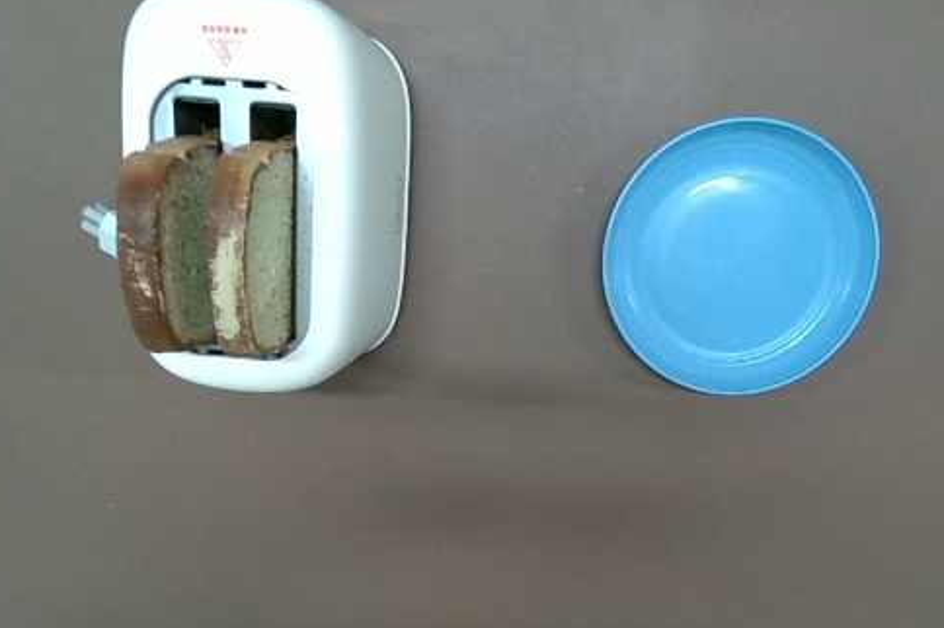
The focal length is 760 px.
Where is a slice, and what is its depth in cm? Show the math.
Position in the image: (250, 236)
Edges: (251, 143), (251, 355)
Size in the image = 355 - 143 = 212 px
Physical size ~ 10.4 cm
Depth = focal length * physical size / size in the image = 760 * 10.4 / 212 = 37.3 cm
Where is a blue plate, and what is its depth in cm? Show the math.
Position in the image: (740, 242)
Edges: (603, 256), (878, 256)
Size in the image = 878 - 603 = 275 px
Physical size ~ 19.8 cm
Depth = focal length * physical size / size in the image = 760 * 19.8 / 275 = 54.7 cm
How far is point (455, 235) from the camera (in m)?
0.57
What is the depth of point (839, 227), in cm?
54.7
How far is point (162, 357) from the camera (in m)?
0.43
